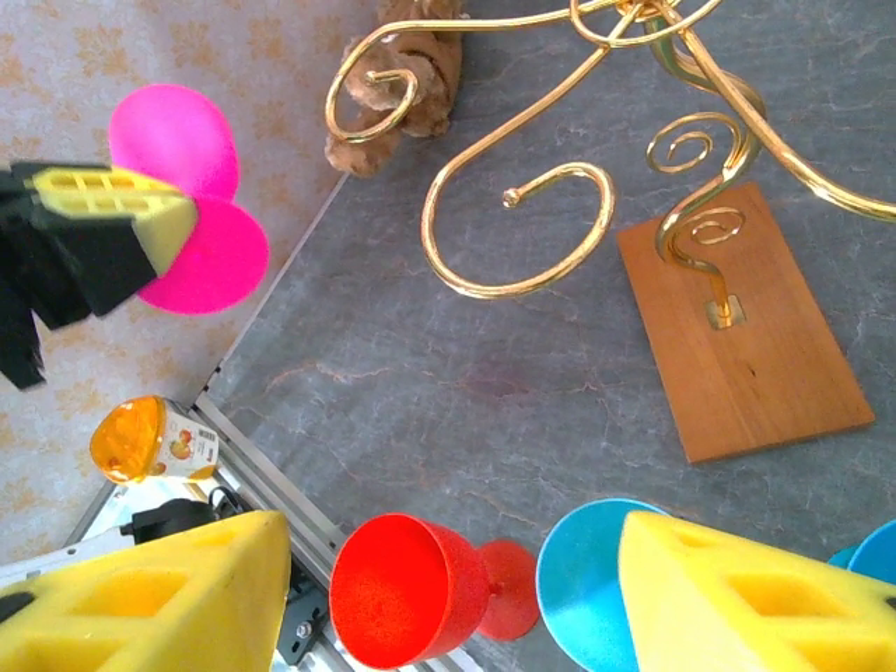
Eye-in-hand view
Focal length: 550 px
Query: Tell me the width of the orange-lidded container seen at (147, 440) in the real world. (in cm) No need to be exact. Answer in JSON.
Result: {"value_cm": 9}
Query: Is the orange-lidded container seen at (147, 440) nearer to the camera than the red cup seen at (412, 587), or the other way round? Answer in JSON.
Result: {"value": "red cup"}
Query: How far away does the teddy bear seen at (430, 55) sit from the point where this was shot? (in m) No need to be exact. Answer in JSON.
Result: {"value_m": 0.62}
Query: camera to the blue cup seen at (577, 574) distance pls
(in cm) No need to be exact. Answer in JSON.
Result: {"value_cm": 31}
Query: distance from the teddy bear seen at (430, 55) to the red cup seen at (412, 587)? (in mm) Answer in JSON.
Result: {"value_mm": 548}
